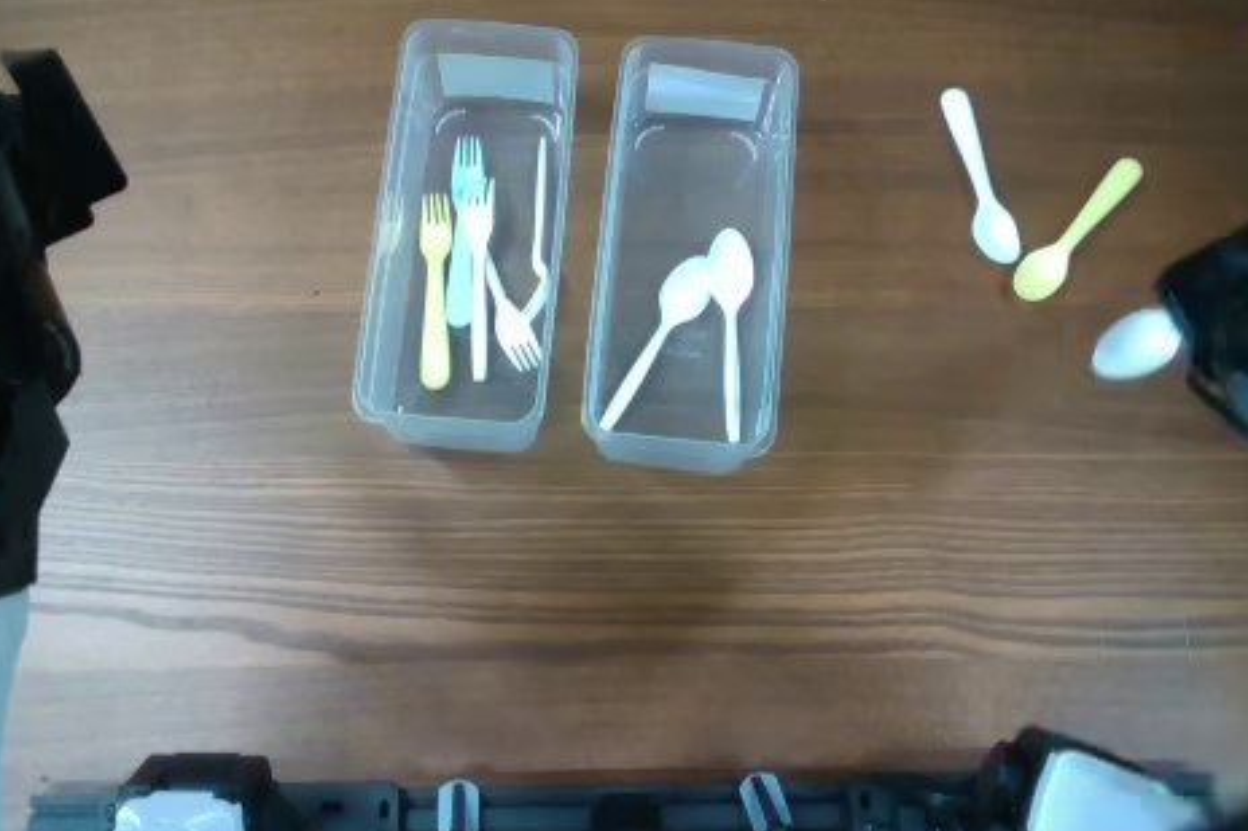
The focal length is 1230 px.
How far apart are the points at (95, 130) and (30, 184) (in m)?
0.04
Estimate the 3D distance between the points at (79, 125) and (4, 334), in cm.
14.0
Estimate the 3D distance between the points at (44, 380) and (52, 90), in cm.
16.7
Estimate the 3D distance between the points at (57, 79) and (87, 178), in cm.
4.6
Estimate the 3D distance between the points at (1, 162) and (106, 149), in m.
0.14
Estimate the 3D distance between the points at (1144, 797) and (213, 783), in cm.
48.1
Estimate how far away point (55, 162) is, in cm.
51.1
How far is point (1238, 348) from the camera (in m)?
0.65
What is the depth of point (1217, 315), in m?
0.68
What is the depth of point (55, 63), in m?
0.51
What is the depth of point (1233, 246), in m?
0.68
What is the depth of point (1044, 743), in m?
0.69
